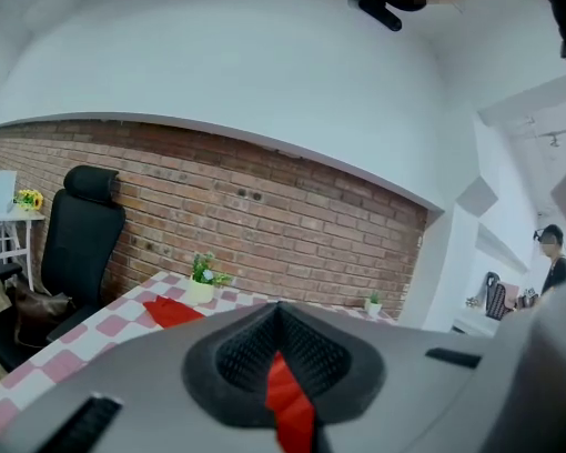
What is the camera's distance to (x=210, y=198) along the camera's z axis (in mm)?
709

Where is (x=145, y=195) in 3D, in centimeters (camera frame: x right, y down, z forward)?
(-65.1, -14.4, 65.2)

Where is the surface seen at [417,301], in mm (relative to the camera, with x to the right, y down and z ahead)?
(838, 467, 843)

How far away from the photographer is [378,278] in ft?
2.90

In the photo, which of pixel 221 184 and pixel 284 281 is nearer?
pixel 221 184

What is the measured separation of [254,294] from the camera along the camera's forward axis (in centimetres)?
74.4

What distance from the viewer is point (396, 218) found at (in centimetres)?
88.3

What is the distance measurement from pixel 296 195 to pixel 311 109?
15.32 inches

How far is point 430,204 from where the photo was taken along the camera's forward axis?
796 millimetres

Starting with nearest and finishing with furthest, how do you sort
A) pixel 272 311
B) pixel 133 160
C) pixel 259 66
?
pixel 272 311, pixel 259 66, pixel 133 160

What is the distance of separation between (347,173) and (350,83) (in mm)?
458

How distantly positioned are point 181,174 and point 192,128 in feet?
0.71

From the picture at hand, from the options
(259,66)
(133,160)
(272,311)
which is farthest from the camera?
(133,160)

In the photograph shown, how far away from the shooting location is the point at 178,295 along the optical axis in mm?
532

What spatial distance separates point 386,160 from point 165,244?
111.3 centimetres

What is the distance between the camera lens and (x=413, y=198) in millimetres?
796

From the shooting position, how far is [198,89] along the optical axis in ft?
1.75

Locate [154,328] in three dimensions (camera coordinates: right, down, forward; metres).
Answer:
(-0.341, 0.278, 0.343)

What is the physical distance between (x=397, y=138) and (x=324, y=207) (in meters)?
0.53

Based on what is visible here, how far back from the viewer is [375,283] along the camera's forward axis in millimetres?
883

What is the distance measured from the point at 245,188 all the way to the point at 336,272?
0.61 meters

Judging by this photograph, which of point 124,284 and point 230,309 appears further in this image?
point 124,284

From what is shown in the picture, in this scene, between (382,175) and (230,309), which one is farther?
(382,175)
